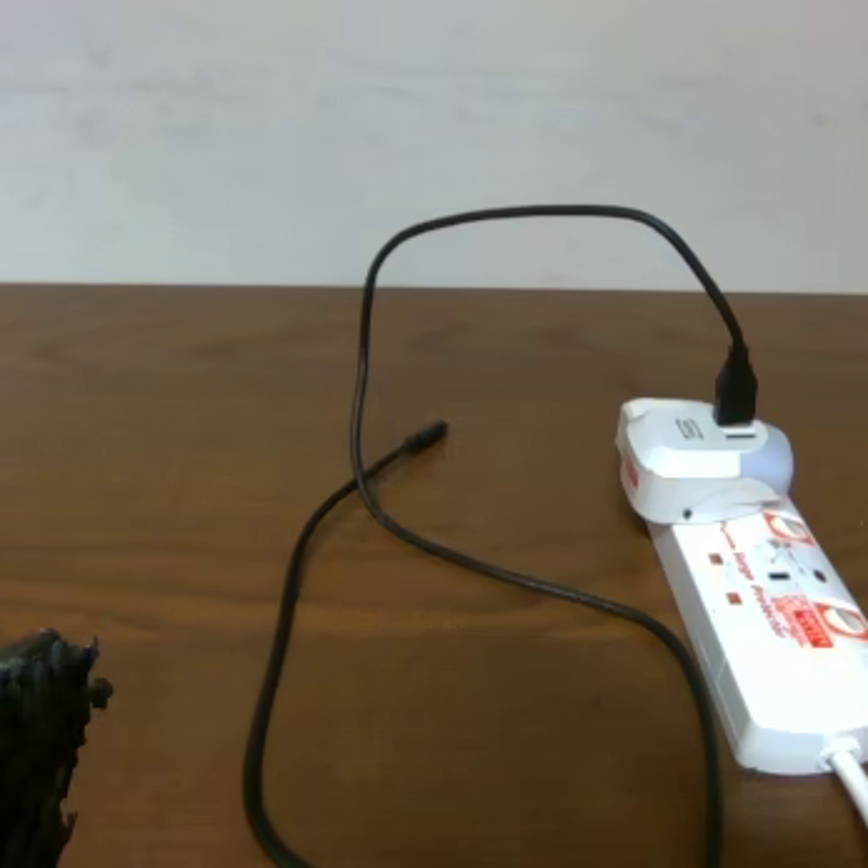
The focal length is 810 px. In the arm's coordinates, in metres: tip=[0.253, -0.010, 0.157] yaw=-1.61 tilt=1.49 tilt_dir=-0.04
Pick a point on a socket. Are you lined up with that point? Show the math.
Socket: pixel (769, 606)
Where the gripper would land, going straight down: below the image
Offset right in the image ≈ 0.111 m
Offset up in the image ≈ 0.162 m
Image right, in the arm's axes = (cos(yaw), sin(yaw)) = (cos(-1.61), sin(-1.61)) = (-0.039, -0.999)
Image up, in the arm's axes = (-sin(yaw), cos(yaw)) = (0.999, -0.039)
Move = offset right · image right + offset up · image up = 0.111 · (-0.039, -0.999) + 0.162 · (0.999, -0.039) = (0.158, -0.117) m
New position = tip + move = (0.253, -0.010) + (0.158, -0.117) = (0.411, -0.127) m
Length of the move = √(0.158² + (-0.117)²) = 0.197 m
Lined up (within 0.02 m)? 0.197 ≥ 0.02, so no
